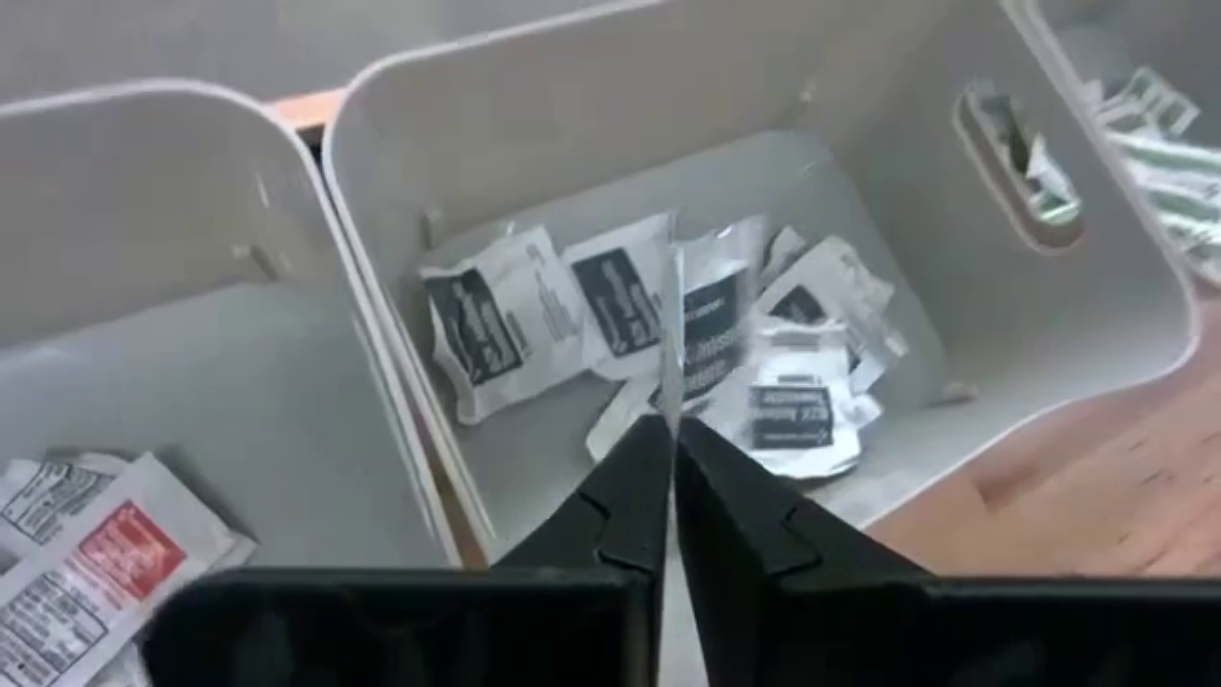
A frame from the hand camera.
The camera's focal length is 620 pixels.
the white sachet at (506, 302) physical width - 5.0 cm
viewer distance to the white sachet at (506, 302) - 19.5 cm
